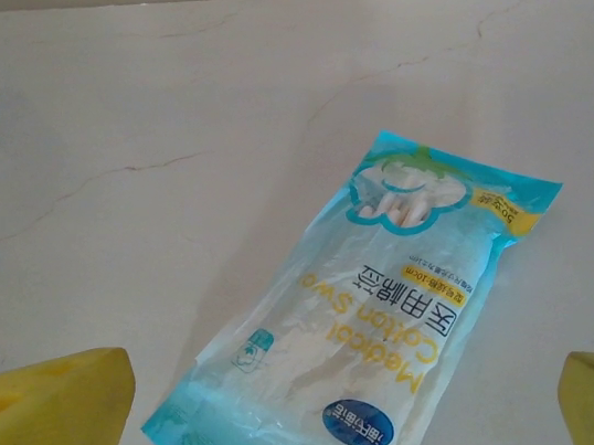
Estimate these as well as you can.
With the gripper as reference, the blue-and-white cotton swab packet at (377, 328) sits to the right.
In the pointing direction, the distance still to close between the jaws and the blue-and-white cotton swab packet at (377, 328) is 5.8 centimeters.
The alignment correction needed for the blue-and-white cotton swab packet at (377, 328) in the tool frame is 1.2 centimeters right and 3.9 centimeters down.
